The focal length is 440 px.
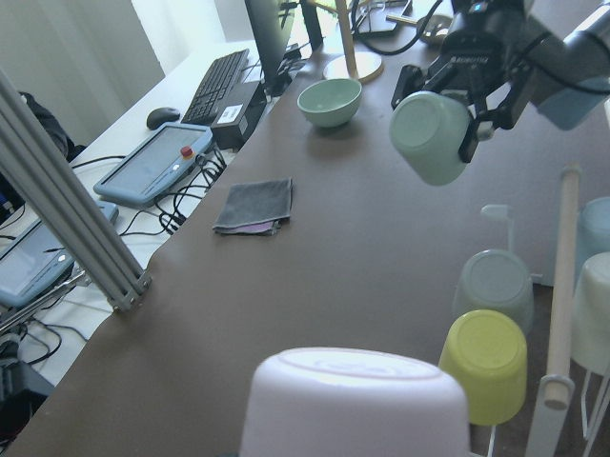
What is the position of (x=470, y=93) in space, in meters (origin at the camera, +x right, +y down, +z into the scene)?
(0.163, -0.136, 0.439)

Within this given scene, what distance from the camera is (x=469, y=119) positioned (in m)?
0.421

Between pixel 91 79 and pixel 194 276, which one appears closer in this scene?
pixel 194 276

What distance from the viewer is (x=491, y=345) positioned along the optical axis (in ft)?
1.092

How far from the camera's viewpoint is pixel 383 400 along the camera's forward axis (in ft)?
0.286

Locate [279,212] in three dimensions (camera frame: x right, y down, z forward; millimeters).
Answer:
(-44, -31, 753)

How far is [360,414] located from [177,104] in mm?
1496

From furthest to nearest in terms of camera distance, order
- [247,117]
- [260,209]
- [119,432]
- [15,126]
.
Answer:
[247,117] → [260,209] → [119,432] → [15,126]

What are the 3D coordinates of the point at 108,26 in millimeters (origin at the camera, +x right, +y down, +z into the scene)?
(-1016, -1058, 2278)

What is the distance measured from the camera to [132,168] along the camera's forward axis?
1148 millimetres

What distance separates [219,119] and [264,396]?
1136 mm

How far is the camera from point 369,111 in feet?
3.063

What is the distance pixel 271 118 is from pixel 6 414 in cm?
73.9

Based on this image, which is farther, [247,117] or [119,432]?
[247,117]

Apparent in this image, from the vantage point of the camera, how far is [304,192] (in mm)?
792

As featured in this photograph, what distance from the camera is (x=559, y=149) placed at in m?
0.707

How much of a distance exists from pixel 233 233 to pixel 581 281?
0.525 meters

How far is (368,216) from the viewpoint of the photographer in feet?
2.317

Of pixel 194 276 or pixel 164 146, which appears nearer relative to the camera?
pixel 194 276

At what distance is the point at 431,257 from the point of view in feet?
2.015

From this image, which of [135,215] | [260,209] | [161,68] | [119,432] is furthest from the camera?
[161,68]

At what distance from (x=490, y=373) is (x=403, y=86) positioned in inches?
11.59

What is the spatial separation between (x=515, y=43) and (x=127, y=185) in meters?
0.926
